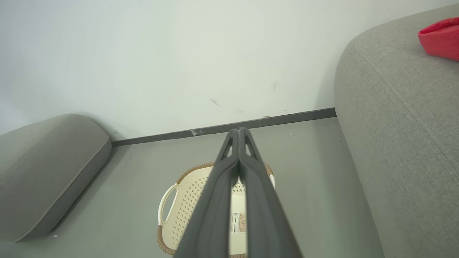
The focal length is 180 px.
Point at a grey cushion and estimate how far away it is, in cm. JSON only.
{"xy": [46, 165], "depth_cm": 69.2}
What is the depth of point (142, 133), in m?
0.990
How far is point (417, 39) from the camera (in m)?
0.264
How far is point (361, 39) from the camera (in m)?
0.362
